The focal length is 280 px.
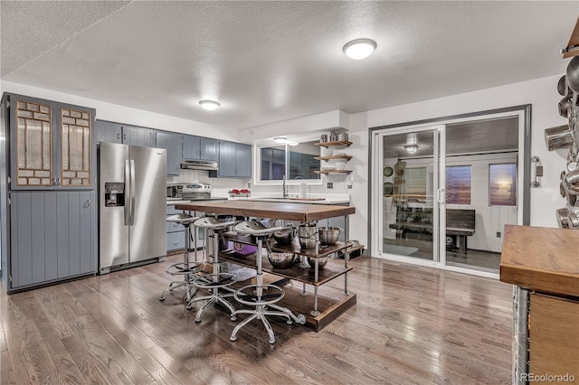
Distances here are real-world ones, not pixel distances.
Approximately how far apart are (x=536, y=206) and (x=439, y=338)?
2248 mm

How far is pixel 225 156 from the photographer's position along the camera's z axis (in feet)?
18.9

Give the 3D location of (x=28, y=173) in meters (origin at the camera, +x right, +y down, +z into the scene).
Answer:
(-2.89, -0.21, 3.06)

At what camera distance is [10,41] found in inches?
68.5

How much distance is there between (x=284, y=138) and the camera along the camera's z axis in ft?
18.1

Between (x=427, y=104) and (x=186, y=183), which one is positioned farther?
(x=186, y=183)

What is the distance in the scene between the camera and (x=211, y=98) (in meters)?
3.91

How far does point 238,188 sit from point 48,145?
11.7ft

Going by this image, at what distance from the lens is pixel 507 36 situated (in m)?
2.31

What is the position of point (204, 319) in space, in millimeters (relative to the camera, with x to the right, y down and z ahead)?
(-742, 1104, 2398)

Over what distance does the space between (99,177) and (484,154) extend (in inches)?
256

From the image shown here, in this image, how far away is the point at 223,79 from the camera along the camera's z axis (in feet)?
10.6

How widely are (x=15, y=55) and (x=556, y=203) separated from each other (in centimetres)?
518

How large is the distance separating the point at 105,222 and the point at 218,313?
225cm

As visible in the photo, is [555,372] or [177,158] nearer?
[555,372]

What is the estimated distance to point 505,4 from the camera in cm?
191

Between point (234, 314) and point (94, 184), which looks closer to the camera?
point (234, 314)

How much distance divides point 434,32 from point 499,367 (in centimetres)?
248

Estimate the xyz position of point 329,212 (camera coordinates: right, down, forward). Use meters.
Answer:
(0.32, 0.16, 2.19)

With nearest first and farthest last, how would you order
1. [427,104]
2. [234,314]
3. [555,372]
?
1. [555,372]
2. [234,314]
3. [427,104]

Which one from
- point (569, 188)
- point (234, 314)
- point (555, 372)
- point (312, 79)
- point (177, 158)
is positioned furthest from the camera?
point (177, 158)

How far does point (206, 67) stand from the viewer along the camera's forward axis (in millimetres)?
2900

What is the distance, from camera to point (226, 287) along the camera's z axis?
99.4 inches
